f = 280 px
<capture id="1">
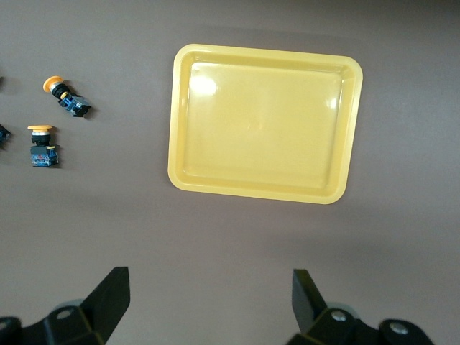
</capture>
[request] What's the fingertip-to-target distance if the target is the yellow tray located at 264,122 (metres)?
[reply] 0.405
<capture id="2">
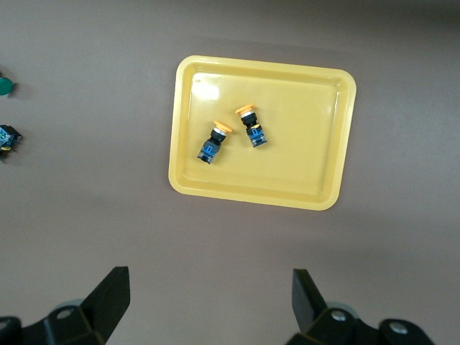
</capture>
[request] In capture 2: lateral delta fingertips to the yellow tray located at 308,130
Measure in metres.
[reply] right by 0.166
